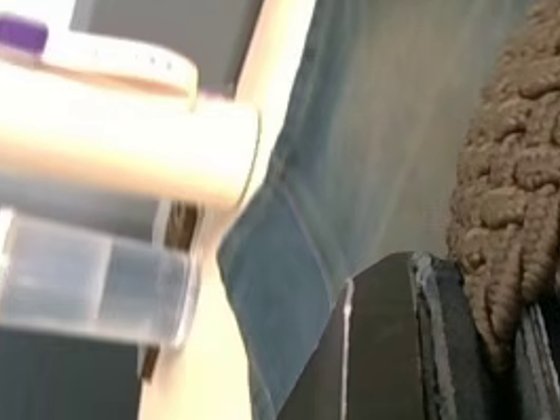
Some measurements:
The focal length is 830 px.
point [49, 64] depth estimate ... 46.1 cm
farther item, point [153, 366] vs point [79, 123] ... point [153, 366]
deeper object, point [392, 399] vs point [108, 258] ... point [108, 258]
